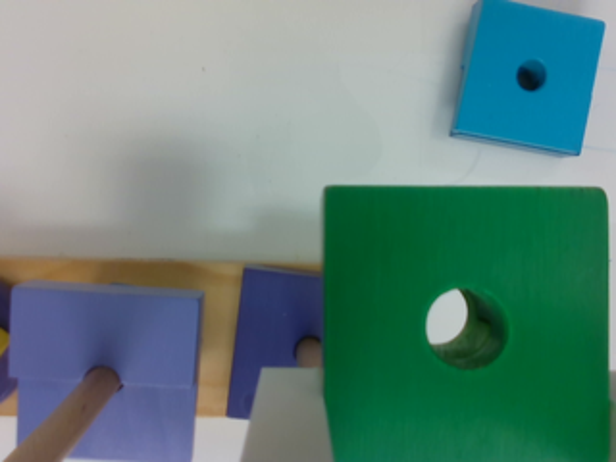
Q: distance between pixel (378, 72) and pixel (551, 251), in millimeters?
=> 249 millimeters
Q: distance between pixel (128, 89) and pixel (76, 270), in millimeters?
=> 103 millimeters
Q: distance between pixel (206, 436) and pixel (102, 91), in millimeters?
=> 204 millimeters
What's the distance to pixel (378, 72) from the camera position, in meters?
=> 0.334 meters
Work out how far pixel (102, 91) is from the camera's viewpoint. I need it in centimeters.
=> 32.8 centimeters
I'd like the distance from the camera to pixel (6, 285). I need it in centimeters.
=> 30.4 centimeters
